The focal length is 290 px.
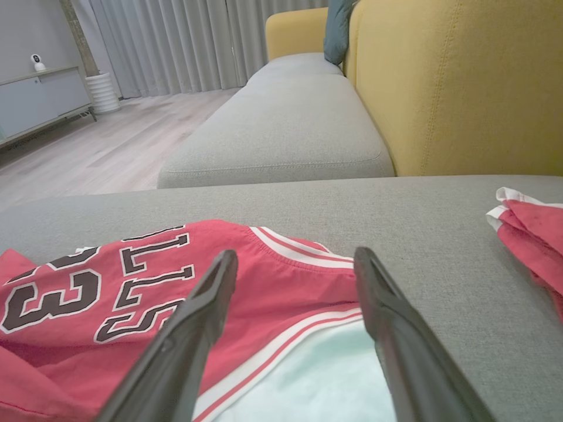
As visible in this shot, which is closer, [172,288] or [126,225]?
[172,288]

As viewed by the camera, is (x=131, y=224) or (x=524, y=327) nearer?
(x=524, y=327)

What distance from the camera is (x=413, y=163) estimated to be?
0.592m

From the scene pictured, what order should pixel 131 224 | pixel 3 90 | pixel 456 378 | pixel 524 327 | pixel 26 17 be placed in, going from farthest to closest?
pixel 26 17 → pixel 3 90 → pixel 131 224 → pixel 524 327 → pixel 456 378

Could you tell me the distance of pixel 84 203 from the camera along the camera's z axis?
1.667 feet

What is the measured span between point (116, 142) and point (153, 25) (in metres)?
2.078

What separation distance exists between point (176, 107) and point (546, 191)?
3260 millimetres

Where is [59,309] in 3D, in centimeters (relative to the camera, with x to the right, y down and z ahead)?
(-18.1, 8.0, 23.1)

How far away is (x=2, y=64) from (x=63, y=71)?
0.431 metres

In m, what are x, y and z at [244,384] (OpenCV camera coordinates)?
(-0.026, 0.121, 0.191)

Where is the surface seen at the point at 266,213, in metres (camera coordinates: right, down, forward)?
(-0.019, 0.004, 0.384)

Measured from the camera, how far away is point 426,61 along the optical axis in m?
0.508

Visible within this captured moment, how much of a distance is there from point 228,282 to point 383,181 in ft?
1.319

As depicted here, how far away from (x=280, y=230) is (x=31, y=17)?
12.140 feet

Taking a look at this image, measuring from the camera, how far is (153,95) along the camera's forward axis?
391.8cm

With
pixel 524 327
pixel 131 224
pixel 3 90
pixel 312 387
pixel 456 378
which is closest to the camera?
pixel 456 378

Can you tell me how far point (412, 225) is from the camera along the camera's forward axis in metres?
0.325

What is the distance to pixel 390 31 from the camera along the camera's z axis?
73.3 cm

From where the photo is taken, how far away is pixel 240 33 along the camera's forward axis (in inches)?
136.03

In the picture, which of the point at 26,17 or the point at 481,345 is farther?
the point at 26,17

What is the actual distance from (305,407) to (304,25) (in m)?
2.847

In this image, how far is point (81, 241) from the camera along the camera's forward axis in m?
0.382

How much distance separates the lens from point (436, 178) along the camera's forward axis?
1.456 feet
